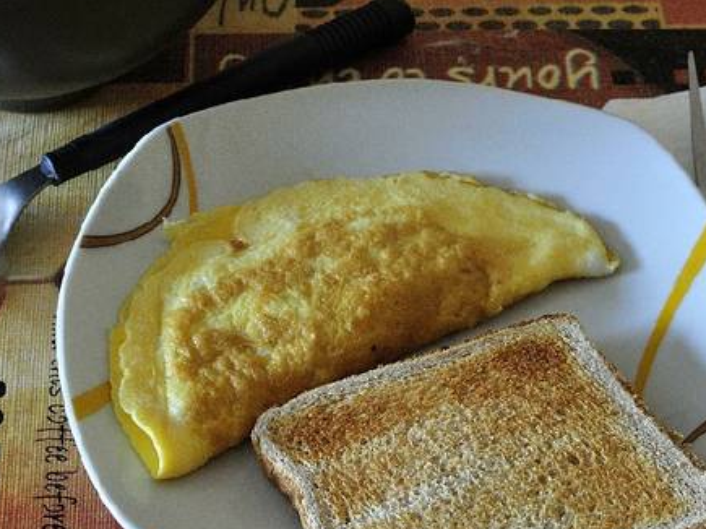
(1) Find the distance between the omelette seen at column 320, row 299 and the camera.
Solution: around 57.2 cm
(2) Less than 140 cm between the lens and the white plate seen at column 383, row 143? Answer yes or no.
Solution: yes
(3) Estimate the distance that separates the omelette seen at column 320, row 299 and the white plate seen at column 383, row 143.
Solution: around 6.3 cm
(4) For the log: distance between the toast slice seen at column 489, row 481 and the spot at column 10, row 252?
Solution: around 16.0 cm
